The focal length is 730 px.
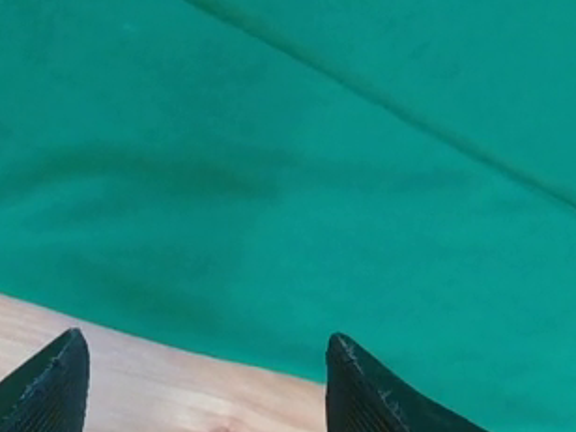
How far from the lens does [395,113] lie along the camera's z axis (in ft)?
0.959

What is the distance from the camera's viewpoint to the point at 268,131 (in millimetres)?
268

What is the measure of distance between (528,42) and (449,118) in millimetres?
44

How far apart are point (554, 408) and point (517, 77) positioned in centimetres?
18.2

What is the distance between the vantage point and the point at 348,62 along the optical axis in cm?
27.5

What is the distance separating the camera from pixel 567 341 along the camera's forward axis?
37.6 centimetres

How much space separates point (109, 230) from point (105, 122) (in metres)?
0.038

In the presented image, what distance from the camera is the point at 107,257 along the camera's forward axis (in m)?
0.253

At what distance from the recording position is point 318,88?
271 mm

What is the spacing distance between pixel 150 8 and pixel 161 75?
0.072 ft

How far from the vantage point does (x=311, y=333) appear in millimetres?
306

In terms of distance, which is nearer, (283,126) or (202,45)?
(202,45)

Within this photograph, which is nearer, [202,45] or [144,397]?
[202,45]

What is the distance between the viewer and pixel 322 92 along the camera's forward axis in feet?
0.894

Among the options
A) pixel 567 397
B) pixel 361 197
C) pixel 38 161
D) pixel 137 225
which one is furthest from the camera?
pixel 567 397

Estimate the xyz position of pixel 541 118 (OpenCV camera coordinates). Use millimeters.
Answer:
(106, -41, 322)

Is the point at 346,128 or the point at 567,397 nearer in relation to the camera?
the point at 346,128

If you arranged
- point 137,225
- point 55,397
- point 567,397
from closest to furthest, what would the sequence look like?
point 55,397
point 137,225
point 567,397

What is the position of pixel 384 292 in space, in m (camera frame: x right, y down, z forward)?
(0.040, 0.033, 0.316)

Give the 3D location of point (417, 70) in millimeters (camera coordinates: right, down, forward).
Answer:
(49, -55, 288)

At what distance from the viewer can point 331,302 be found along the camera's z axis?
0.305 meters

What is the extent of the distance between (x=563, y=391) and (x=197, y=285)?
0.723 feet

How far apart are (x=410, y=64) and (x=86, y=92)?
0.124 metres
